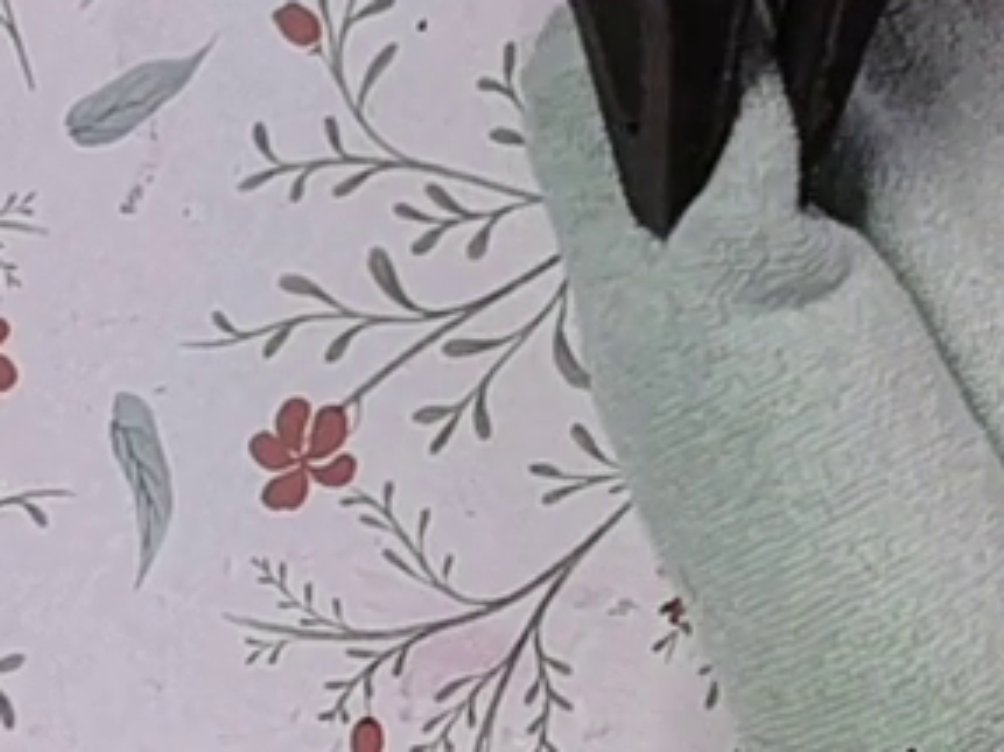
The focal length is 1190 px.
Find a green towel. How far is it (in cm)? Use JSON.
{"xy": [883, 603], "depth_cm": 13.7}
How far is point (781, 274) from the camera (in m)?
0.152
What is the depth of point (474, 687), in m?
0.178
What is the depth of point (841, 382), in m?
0.147
